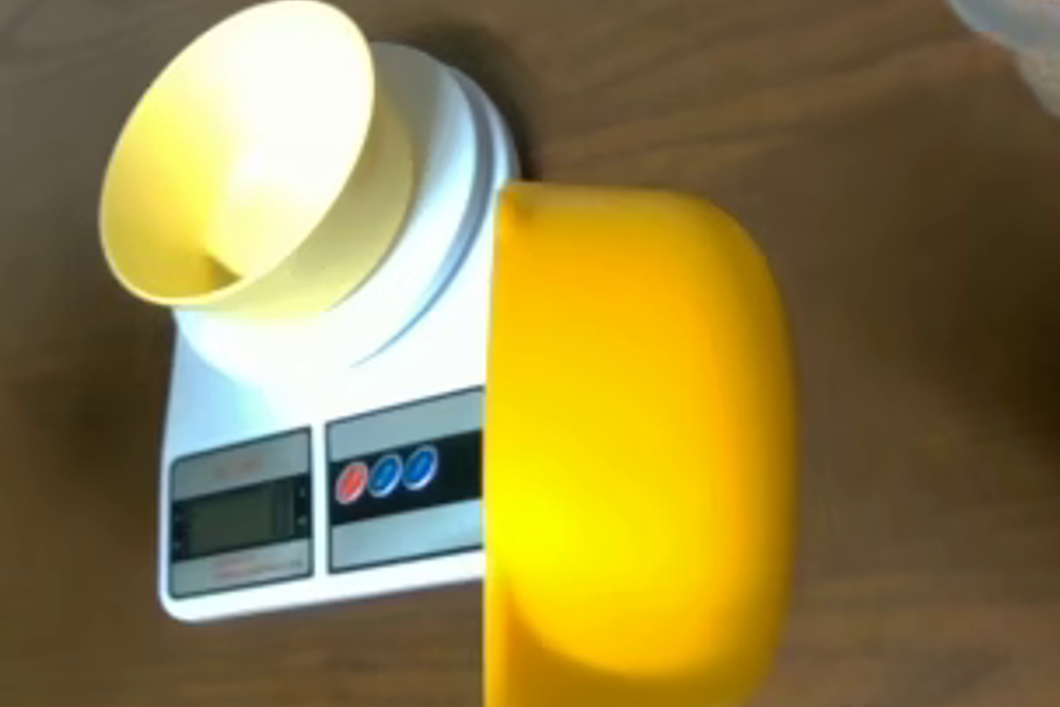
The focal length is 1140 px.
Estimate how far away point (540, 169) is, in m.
0.429
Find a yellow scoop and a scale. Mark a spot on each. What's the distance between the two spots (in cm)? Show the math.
Yellow scoop: at (638, 337), depth ~ 9.8 cm
Scale: at (327, 404), depth ~ 41.1 cm
Offset across the image ~ 6.9 cm
Depth offset = 41.1 - 9.8 = 31.3 cm
Distance = sqrt(offset across the image**2 + depth offset**2) = sqrt(6.9**2 + 31.3**2) = 32.1 cm
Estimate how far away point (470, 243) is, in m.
0.398
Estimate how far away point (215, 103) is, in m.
0.424
